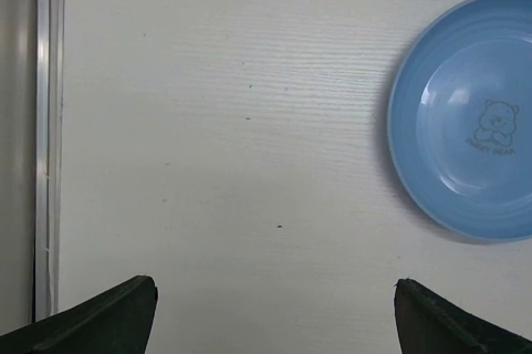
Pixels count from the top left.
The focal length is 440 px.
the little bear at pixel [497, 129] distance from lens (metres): 0.370
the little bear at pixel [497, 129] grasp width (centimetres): 3.2
